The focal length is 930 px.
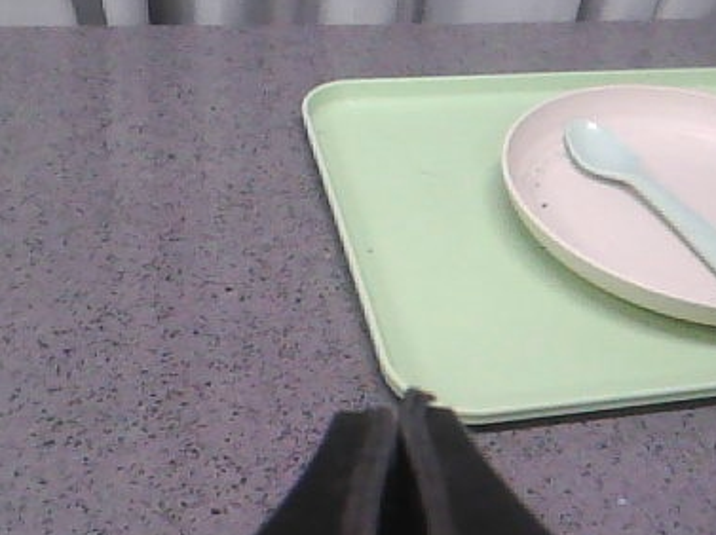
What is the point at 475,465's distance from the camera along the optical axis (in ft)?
0.331

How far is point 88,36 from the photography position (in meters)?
0.597

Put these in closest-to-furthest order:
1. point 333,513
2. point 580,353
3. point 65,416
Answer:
1. point 333,513
2. point 65,416
3. point 580,353

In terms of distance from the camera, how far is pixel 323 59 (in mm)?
598

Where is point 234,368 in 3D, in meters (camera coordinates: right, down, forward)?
(-0.050, 0.041, 0.378)

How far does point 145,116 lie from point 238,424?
0.771 ft

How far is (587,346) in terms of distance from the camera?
0.399 meters

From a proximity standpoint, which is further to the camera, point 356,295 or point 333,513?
point 356,295

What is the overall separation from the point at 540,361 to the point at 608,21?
1.234 ft

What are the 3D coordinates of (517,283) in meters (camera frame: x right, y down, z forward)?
(0.074, 0.008, 0.430)

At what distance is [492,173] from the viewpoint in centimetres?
50.1

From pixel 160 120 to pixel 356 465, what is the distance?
0.448 m

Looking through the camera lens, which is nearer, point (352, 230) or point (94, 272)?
point (94, 272)

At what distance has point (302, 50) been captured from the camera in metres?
0.605

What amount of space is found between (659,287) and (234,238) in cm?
20.0

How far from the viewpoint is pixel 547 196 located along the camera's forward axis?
0.478 meters

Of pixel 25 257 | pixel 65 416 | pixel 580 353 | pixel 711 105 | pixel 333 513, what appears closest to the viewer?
pixel 333 513

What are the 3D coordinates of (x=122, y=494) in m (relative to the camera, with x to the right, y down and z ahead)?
(-0.081, 0.079, 0.328)

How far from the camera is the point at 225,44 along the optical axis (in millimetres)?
604

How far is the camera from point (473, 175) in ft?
1.636

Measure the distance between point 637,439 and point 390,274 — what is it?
132 mm

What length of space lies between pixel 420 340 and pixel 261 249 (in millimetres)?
94

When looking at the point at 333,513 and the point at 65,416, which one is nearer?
the point at 333,513
